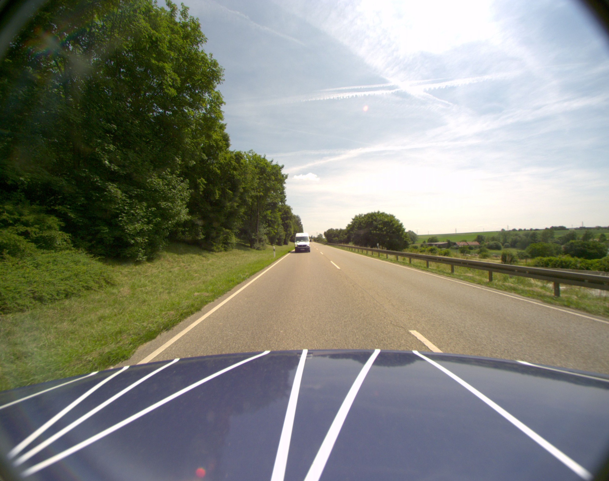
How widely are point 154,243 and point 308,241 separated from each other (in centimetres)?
2012

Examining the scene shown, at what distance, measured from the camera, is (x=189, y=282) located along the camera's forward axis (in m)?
9.68

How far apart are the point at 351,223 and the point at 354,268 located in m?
65.3

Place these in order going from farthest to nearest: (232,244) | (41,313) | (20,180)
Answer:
1. (232,244)
2. (20,180)
3. (41,313)

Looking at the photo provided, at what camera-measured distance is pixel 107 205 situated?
32.0 feet

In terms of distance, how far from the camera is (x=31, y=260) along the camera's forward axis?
6775 mm

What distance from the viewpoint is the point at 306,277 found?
955cm

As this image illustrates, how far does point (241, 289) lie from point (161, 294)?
292 cm

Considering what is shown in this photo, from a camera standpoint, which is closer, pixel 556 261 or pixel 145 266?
pixel 145 266

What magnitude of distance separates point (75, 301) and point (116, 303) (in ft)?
3.25

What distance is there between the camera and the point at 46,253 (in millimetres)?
7442

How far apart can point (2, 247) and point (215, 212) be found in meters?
14.4

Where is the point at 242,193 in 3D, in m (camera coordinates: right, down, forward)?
(-7.16, -5.55, 24.13)

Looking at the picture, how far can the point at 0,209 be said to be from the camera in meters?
6.62

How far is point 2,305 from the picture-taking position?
4.78m

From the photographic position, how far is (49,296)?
574 cm

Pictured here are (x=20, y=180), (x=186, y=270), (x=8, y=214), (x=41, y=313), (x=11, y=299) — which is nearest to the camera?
(x=11, y=299)

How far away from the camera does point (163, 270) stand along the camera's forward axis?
37.4ft

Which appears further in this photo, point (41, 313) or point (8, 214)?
point (8, 214)

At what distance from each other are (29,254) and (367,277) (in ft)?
38.0

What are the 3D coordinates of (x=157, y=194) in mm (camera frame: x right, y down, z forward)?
(-8212, -2672, 11839)

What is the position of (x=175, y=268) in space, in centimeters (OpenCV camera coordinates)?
(-772, 151, 1269)
